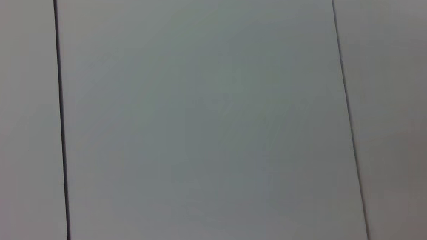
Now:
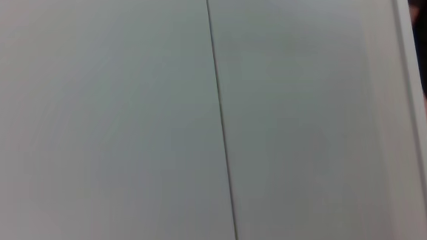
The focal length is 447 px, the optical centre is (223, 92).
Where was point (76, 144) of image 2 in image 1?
[219, 169]
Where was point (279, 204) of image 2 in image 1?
[416, 234]
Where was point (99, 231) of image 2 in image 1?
out of view
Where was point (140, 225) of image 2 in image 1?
out of view
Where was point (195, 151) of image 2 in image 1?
[329, 177]
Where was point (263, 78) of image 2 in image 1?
[395, 101]
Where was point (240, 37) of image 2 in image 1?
[370, 59]
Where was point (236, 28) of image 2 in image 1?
[366, 50]
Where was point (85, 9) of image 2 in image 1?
[224, 40]
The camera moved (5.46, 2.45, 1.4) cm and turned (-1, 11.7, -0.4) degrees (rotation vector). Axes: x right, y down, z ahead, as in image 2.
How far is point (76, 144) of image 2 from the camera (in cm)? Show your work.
Same point in image 1: (219, 169)
Lens distortion: small
With the camera's turn undone = (219, 169) rotated by (1, -11.7, 0.4) degrees = (126, 162)
Parallax in x = 126 − 76 = 50 px
Pixels from centre = 126 − 223 = -97 px
Depth = (focal length × move right − pixels from centre × move ahead) ÷ parallax = (447 × 5.46 − (-97) × 1.4) ÷ 50 = (2440.62 − (-135.8)) ÷ 50 = 2576.42 ÷ 50 = 51.5 cm
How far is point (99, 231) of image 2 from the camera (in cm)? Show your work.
Same point in image 1: out of view, so can't triangulate
Depth ≈ 52.6 cm
